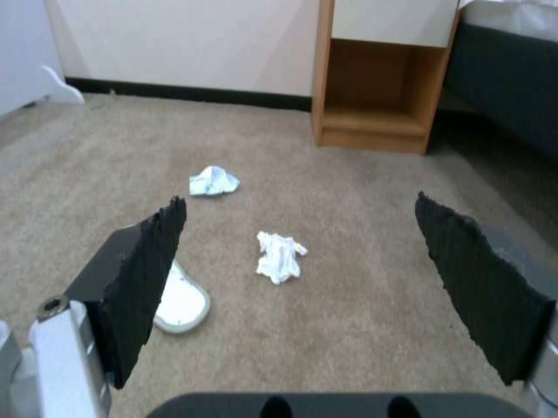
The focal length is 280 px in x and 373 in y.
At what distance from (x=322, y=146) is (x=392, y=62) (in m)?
0.439

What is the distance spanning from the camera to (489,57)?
76.1cm

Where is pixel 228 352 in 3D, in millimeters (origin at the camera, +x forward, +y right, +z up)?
(454, -80, -170)

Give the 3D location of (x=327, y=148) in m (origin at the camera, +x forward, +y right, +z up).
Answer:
(1.036, 0.177, 0.172)

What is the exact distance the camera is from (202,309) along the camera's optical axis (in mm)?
483

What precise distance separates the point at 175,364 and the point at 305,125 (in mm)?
911

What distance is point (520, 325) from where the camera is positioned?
0.076 m

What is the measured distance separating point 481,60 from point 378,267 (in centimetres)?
57.0

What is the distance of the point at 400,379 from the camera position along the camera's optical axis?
0.440 metres

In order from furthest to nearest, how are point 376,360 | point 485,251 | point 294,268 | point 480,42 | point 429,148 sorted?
point 429,148
point 480,42
point 294,268
point 376,360
point 485,251

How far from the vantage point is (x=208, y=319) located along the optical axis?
0.495m

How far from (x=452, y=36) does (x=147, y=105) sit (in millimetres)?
1171

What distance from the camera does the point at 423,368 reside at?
0.455 meters

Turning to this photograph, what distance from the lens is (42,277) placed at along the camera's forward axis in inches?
21.13

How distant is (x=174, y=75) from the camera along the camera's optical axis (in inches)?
50.23

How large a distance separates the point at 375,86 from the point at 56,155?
118.3 centimetres

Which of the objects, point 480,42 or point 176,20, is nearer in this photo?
point 480,42

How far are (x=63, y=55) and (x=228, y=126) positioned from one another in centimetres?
81.3

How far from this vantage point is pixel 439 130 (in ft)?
4.042

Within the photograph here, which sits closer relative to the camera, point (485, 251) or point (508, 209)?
point (485, 251)

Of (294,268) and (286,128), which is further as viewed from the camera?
(286,128)

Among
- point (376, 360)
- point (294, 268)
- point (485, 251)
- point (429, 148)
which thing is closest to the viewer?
point (485, 251)

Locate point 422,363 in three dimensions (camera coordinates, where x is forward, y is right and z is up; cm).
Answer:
(46.2, 23.5, -18.6)
